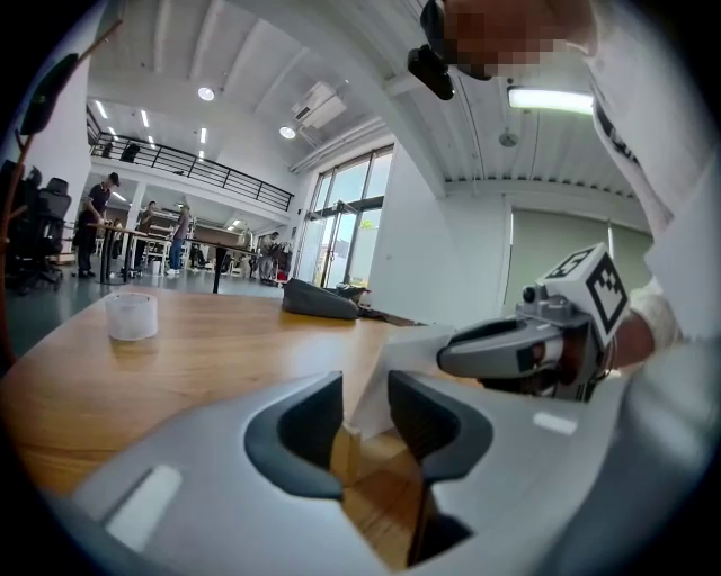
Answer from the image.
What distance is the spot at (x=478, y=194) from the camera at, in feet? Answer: 7 ft
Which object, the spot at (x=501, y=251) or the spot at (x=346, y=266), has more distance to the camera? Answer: the spot at (x=346, y=266)
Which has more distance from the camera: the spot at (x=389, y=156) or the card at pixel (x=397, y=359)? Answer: the spot at (x=389, y=156)
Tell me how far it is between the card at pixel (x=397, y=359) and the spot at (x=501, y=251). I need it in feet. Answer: 9 ft
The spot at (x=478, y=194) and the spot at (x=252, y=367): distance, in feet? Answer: 11 ft
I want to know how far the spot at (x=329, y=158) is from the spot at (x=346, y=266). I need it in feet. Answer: 12 ft
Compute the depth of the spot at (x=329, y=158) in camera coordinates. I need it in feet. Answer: 15 ft
